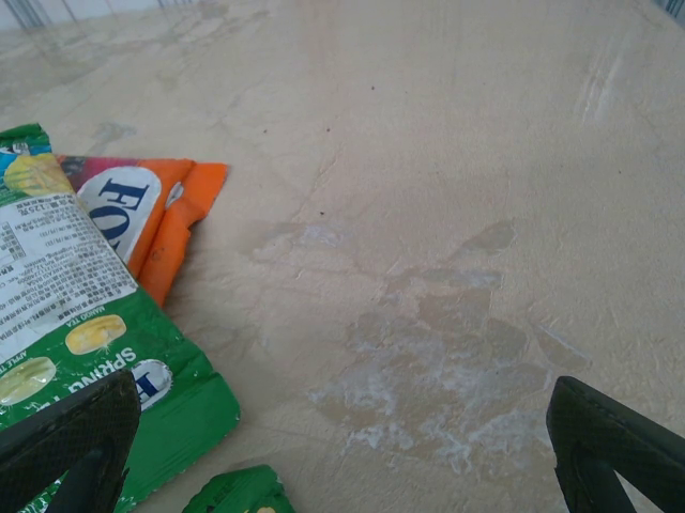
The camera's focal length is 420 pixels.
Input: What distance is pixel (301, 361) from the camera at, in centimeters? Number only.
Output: 16.2
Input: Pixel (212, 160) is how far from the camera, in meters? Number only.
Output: 0.243
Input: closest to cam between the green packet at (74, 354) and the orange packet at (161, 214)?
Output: green packet
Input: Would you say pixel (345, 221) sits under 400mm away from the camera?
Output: Yes.
